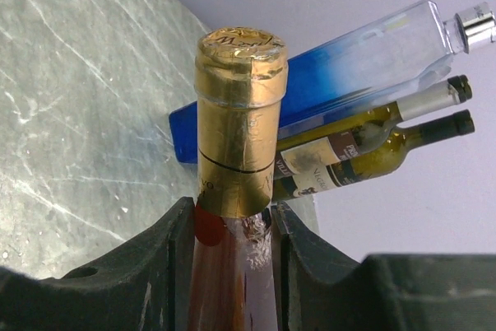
teleop here, will the gold foil at <242, 53> fit between the pads at 1 cm open? -> No.
Give the true size of the gold foil at <242, 53> along its longest axis. Use centimetres. Roughly is fine. -> ~7 cm.
How far off is the round silver cap at <477, 18> from the wine bottle at <387, 59> (centimetres)? Roughly is fine. -> ~7 cm.
Camera-to-gold foil at <242, 53> range (centimetres)? Roughly is fine. -> ~10 cm.
What depth would a depth sensor at the camera report for the round silver cap at <477, 18> (centimetres)? Roughly is fine. -> ~27 cm.
